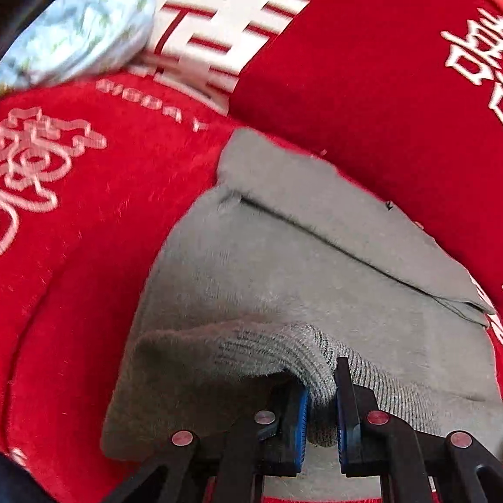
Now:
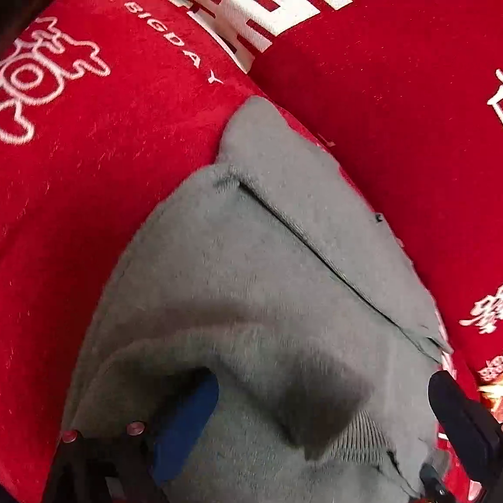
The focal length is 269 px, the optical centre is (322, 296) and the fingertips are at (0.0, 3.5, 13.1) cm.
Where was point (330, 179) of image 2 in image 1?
[329, 180]
